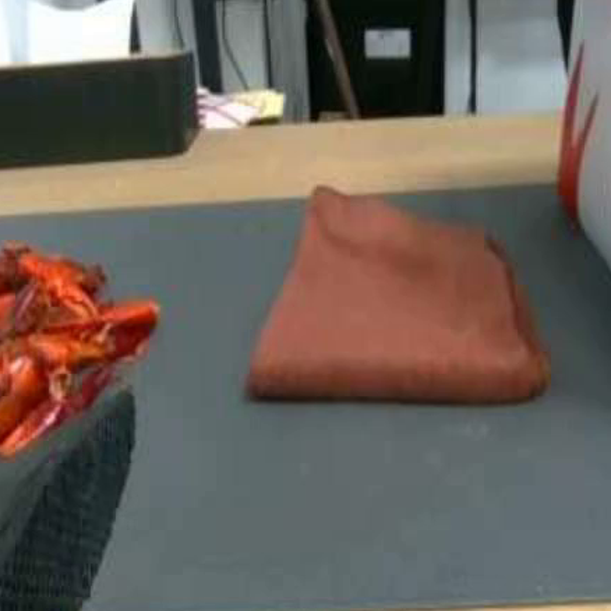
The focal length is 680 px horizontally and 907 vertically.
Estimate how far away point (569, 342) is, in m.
0.375
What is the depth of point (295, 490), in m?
0.293
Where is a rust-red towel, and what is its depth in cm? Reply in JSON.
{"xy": [399, 306], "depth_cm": 37.9}
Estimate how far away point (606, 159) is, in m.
0.414
